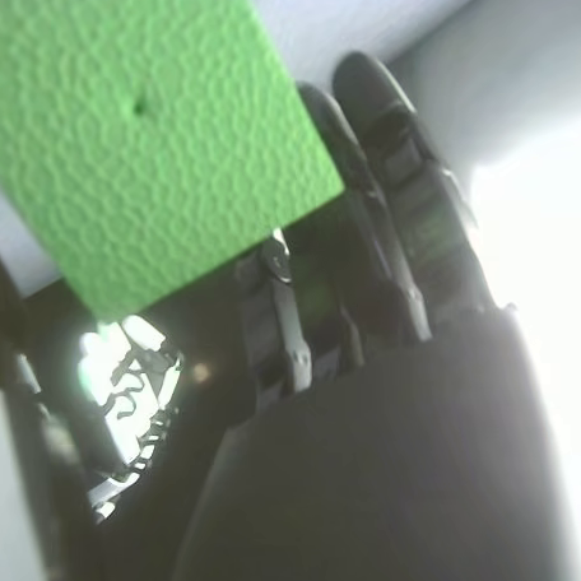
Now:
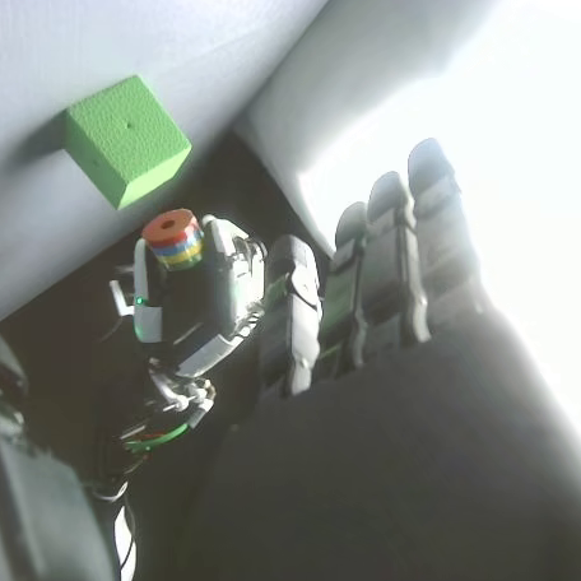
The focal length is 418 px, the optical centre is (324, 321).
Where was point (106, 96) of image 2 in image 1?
out of view
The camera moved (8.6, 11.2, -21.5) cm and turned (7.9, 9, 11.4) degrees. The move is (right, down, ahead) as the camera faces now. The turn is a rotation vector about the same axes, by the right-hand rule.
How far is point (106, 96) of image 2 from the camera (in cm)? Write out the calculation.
Same point in image 1: out of view, so can't triangulate
Estimated depth ~ 27.8 cm
